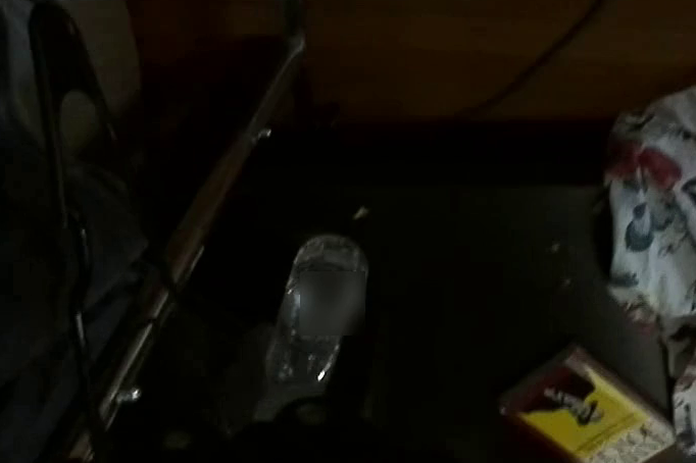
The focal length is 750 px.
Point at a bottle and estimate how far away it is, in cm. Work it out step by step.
Pixel: (321, 306)
Opposite edges: (298, 387), (340, 236)
Apparent size = √((340 − 298)² + (387 − 236)²) = 157 px
True size ≈ 13.8 cm
Distance = focal length × true size / apparent size = 750 × 13.8 / 157 = 65.9 cm
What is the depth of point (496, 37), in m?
0.994
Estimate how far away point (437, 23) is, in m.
0.987
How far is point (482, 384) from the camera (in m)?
0.753
